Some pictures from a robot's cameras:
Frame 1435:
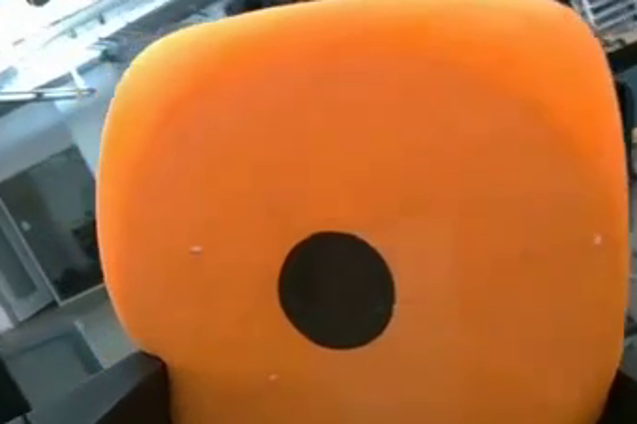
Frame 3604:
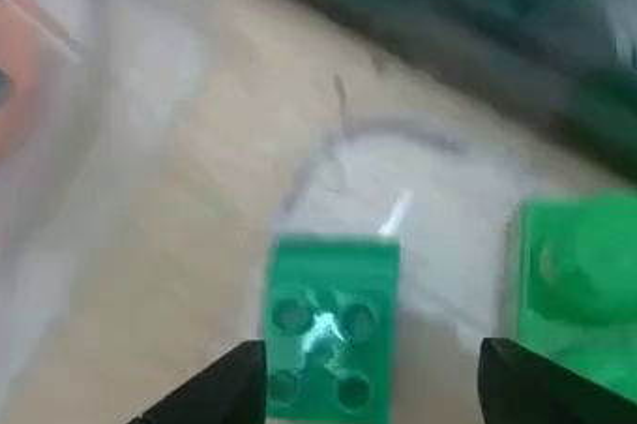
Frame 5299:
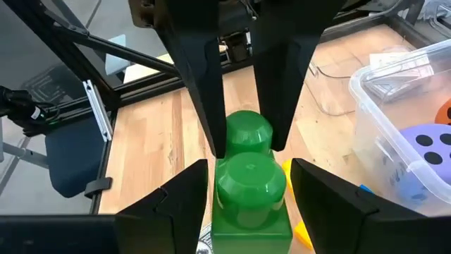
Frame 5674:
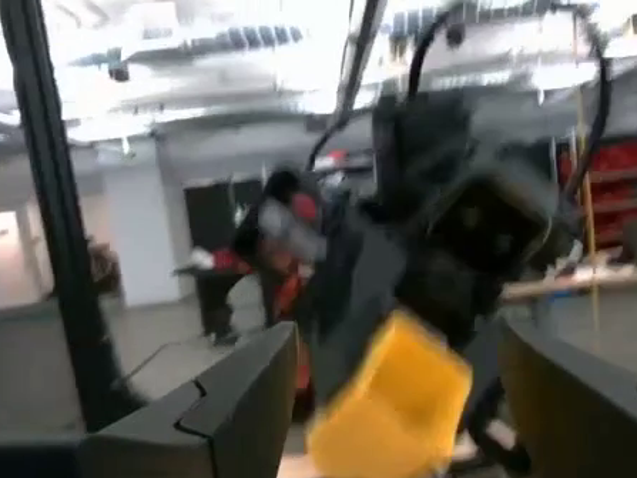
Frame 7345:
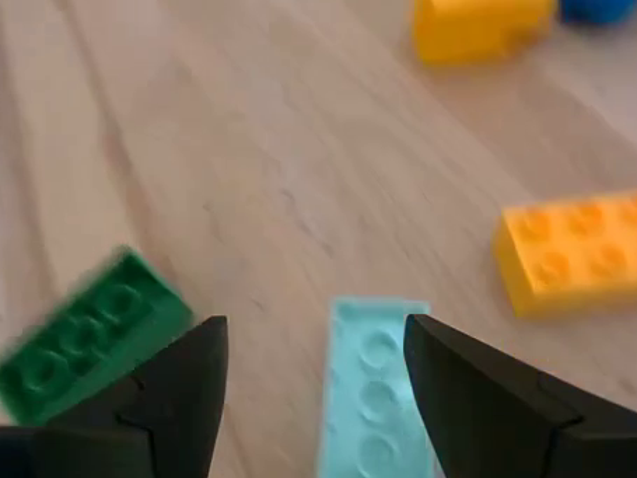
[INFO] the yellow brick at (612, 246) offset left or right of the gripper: 9.7 cm to the right.
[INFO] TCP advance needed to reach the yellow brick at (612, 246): 3.7 cm.
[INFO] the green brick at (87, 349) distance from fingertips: 8.4 cm.
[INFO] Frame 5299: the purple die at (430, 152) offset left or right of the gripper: 23.5 cm to the right.
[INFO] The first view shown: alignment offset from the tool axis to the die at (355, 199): 0.5 cm to the left, then 3.4 cm up.
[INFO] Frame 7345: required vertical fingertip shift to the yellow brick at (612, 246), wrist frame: 0.9 cm up.
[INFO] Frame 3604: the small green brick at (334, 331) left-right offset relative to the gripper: 0.5 cm to the left.
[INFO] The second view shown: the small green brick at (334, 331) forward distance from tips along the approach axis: 2.8 cm.
